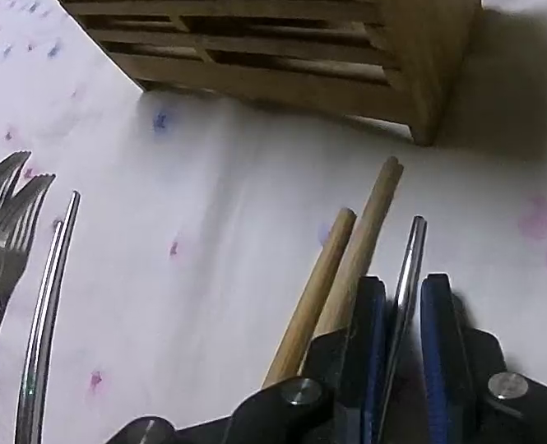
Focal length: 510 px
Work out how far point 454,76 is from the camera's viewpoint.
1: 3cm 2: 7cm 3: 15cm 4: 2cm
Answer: 3: 15cm
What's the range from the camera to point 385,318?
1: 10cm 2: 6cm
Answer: 1: 10cm
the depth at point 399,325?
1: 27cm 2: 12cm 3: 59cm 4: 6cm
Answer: 2: 12cm
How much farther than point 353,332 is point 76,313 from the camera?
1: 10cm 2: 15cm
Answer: 1: 10cm
